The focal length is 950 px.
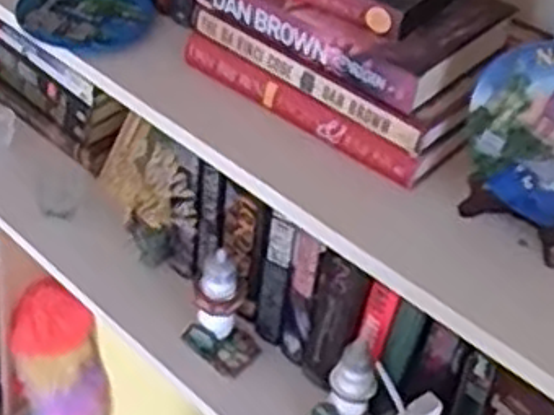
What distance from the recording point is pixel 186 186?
1021 millimetres

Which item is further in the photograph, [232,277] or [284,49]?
[232,277]

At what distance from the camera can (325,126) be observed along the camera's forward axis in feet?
2.744

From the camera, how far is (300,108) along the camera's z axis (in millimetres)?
845

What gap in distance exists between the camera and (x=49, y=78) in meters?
1.197

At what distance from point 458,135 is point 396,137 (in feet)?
0.197

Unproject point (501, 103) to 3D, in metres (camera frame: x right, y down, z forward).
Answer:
(0.168, -0.081, 0.755)

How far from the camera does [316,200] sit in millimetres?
940

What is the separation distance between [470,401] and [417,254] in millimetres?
163

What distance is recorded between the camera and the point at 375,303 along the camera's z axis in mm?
924

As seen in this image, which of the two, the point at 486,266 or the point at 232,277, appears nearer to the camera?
the point at 486,266

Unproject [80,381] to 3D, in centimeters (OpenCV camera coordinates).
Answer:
(-36.8, 32.5, 178.2)

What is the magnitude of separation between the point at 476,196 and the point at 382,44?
0.141 meters

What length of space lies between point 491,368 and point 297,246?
0.680 feet

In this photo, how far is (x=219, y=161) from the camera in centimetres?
96.2

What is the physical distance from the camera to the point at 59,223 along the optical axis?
1136 mm

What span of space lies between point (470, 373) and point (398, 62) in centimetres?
31.4

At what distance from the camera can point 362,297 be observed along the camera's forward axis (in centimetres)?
93.2

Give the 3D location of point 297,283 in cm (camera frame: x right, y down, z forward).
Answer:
(1.8, 7.6, 99.6)

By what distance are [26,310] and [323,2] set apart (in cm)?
107.5
